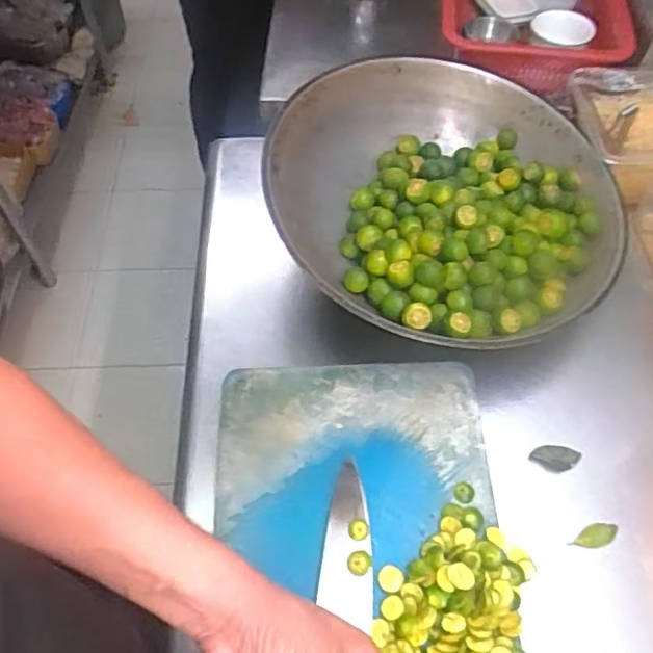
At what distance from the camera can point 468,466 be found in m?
0.542

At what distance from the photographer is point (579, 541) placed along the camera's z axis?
0.513 meters

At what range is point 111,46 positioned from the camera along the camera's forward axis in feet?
6.832

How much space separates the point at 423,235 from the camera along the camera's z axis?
1.913ft

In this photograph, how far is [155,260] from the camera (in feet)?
5.223

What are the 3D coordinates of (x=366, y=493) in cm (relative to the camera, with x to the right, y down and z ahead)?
(3.4, 14.4, 52.7)

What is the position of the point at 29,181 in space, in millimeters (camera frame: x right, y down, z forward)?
(-752, -367, 1550)

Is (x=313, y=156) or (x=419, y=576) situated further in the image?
(x=313, y=156)

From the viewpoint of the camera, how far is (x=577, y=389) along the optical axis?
1.952 feet

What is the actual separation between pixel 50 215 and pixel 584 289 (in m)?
1.516

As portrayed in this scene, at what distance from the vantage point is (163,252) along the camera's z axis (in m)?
1.625

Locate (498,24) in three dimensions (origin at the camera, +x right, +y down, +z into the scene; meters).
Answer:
(0.229, -0.403, 0.816)

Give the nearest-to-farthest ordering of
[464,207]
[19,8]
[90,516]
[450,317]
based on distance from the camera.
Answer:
[90,516] < [450,317] < [464,207] < [19,8]

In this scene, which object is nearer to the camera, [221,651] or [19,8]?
[221,651]

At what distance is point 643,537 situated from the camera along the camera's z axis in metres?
0.515

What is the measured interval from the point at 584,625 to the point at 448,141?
51.3 centimetres

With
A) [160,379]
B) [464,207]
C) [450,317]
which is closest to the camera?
[450,317]

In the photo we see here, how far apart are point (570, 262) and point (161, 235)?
1.267 m

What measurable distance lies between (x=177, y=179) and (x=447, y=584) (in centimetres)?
153.3

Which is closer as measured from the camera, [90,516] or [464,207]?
[90,516]

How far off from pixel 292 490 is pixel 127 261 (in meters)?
1.220

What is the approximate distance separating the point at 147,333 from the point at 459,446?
109.8 centimetres

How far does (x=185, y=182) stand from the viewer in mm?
1759
